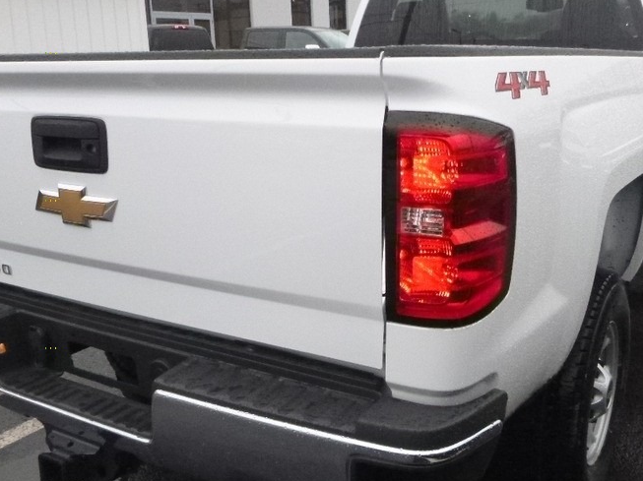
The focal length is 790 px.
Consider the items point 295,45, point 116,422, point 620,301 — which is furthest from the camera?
point 295,45

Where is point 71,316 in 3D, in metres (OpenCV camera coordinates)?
(-0.79, 0.24, 2.53)

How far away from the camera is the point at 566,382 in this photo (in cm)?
241

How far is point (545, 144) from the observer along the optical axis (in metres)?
1.97

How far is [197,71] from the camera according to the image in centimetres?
205

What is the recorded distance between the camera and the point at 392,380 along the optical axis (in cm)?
190

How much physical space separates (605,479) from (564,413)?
28.1 inches

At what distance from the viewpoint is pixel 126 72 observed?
2173mm

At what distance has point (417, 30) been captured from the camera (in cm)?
445

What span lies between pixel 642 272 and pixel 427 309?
14.2 ft

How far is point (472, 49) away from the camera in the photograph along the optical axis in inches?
72.4

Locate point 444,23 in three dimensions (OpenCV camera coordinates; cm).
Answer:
(69, -122, 437)

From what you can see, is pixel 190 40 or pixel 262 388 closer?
pixel 262 388

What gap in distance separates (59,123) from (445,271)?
1.24 meters

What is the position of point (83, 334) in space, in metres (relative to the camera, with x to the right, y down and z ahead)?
(-0.74, 0.29, 2.48)

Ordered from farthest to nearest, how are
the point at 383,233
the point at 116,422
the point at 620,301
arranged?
1. the point at 620,301
2. the point at 116,422
3. the point at 383,233

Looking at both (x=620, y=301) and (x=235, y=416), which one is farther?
(x=620, y=301)

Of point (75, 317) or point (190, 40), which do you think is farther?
point (190, 40)

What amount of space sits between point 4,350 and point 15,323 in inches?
3.7

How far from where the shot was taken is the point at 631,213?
321 centimetres

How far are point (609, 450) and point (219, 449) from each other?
1.67m

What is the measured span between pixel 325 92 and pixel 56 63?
0.92 m

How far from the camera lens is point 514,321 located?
1.98 metres
